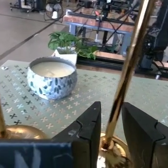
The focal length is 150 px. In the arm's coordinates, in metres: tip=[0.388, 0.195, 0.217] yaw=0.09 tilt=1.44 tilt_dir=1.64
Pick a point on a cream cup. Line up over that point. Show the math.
Cream cup: at (52, 77)
Where the gripper would land: (107, 142)
Error right in the picture ~ -0.065 m
Error up in the picture ~ 0.080 m
Picture right, in the arm's axes = (cos(yaw), sin(yaw)) = (cos(0.09), sin(0.09)) = (0.996, 0.090)
Picture up, in the arm's axes = (-sin(yaw), cos(yaw)) = (-0.090, 0.996)
Move = error right * picture right + error up * picture up = -0.065 * (0.996, 0.090) + 0.080 * (-0.090, 0.996) = (-0.072, 0.074) m
Goal = tip + move = (0.388, 0.195) + (-0.072, 0.074) = (0.316, 0.269) m
Distance to move = sqrt((-0.072)**2 + 0.074**2) = 0.103 m
Already lined up (within 0.02 m)? 0.103 >= 0.02, so no
